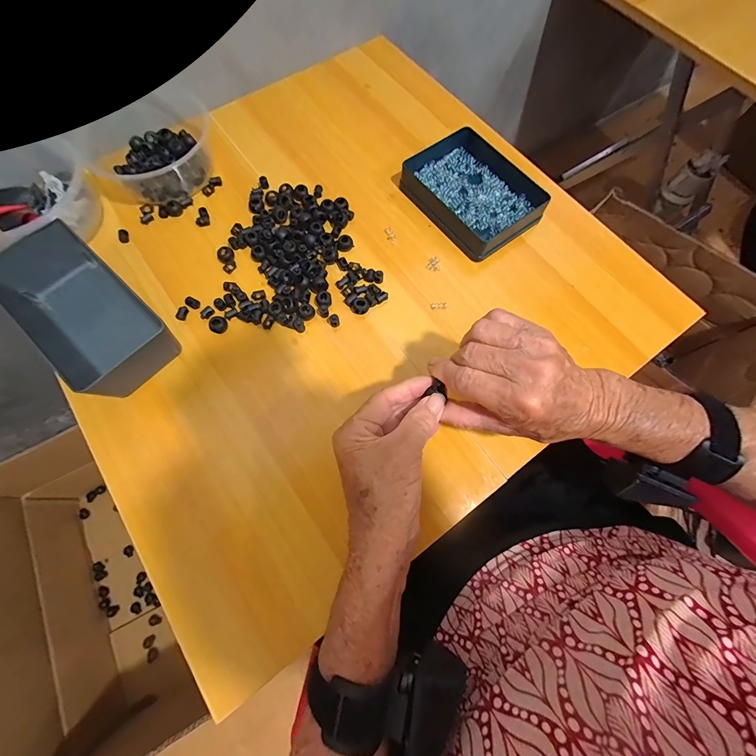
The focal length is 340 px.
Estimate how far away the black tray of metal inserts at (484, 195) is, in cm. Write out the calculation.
Edge pixels: (428, 147), (519, 236)
Physical size ≈ 15.2 cm
Size in the image = √((519 - 428)² + (236 - 147)²) = 127 px
Distance = focal length × physical size / size in the image = 340 × 15.2 / 127 = 40.7 cm
